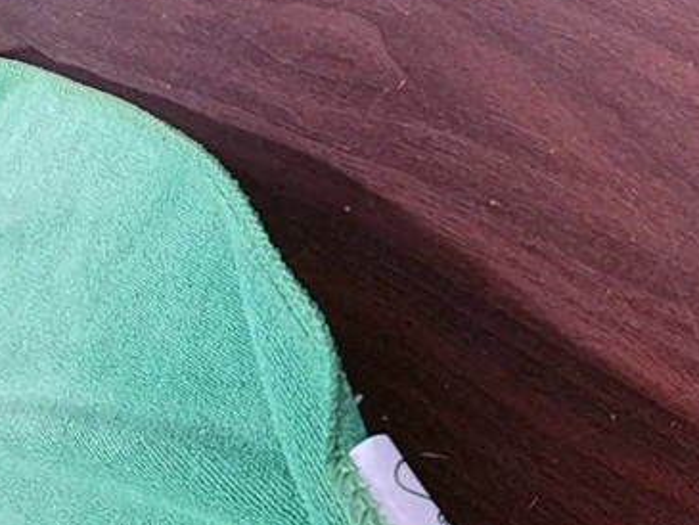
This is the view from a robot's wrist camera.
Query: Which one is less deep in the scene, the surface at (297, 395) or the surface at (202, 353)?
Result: the surface at (297, 395)
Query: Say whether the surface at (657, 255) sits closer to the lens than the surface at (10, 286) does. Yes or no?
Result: yes
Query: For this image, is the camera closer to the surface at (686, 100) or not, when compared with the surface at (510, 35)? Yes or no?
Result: yes
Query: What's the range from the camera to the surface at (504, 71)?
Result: 0.159 m
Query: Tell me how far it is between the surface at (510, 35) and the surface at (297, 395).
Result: 0.106 m
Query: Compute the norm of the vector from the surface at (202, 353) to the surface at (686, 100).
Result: 0.143 m
